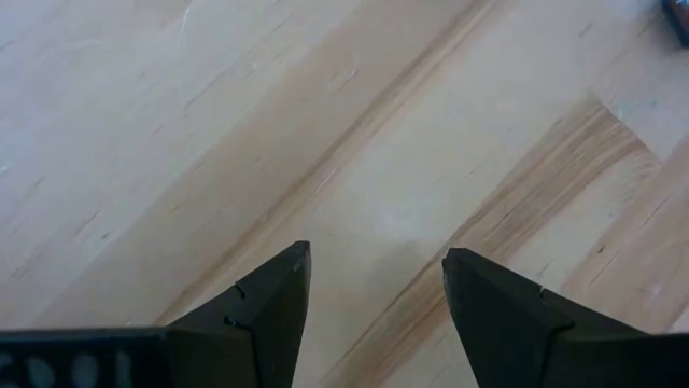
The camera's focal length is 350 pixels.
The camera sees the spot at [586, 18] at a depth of 14.4 cm.
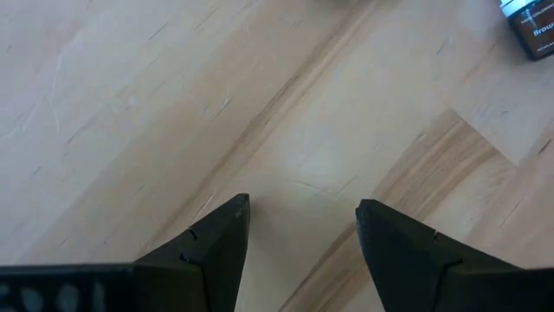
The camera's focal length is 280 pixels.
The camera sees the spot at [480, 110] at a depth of 12.7 cm.
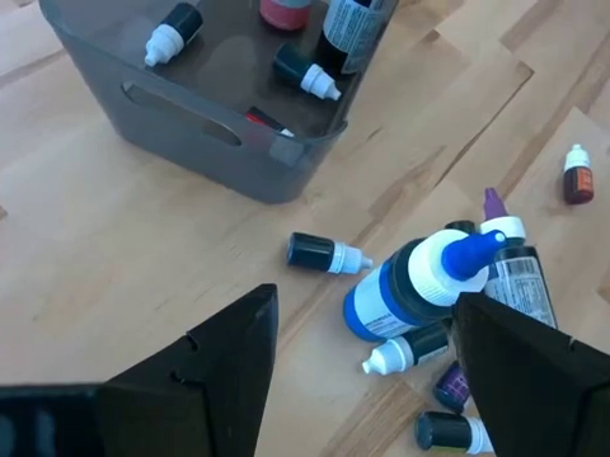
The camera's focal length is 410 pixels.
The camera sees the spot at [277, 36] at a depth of 30.8 cm.
